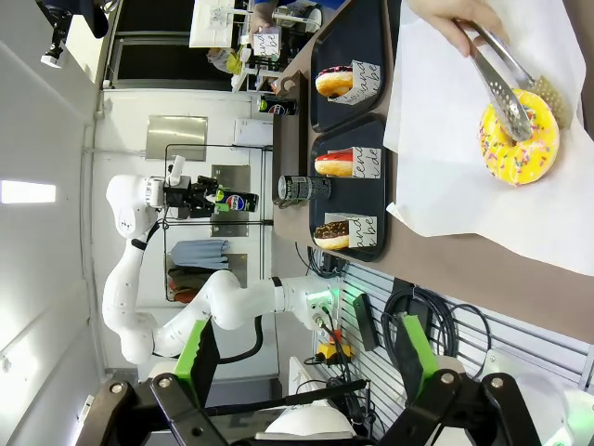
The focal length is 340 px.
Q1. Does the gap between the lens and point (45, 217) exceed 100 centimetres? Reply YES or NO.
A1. YES.

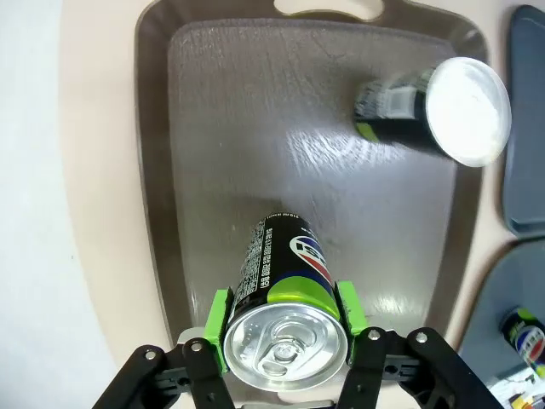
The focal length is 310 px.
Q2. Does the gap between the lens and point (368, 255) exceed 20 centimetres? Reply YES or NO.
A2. YES.

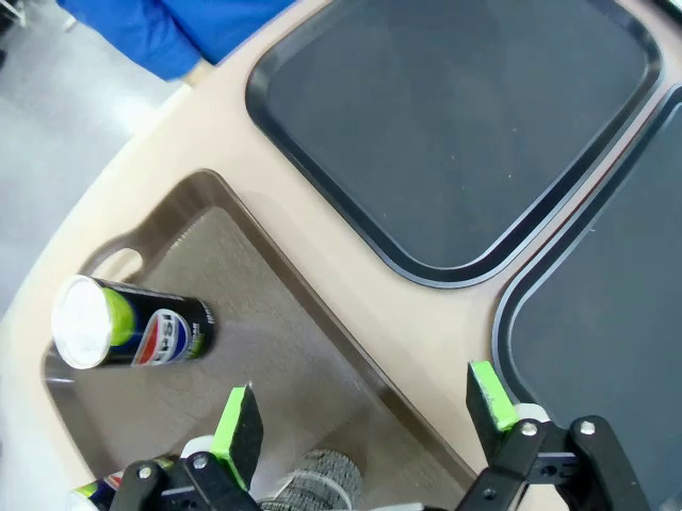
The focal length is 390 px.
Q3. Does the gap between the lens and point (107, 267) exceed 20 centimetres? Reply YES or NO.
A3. YES.

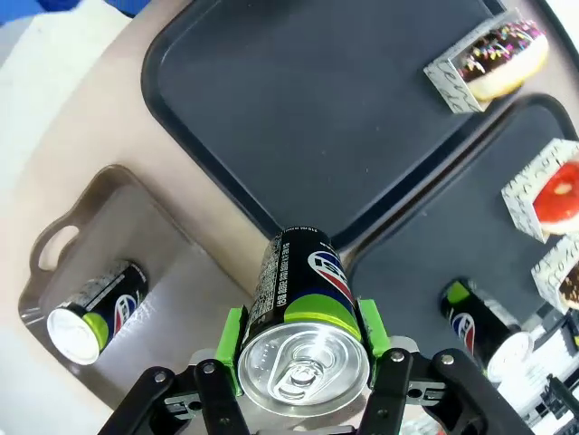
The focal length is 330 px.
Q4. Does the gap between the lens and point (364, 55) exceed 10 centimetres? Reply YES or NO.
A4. YES.

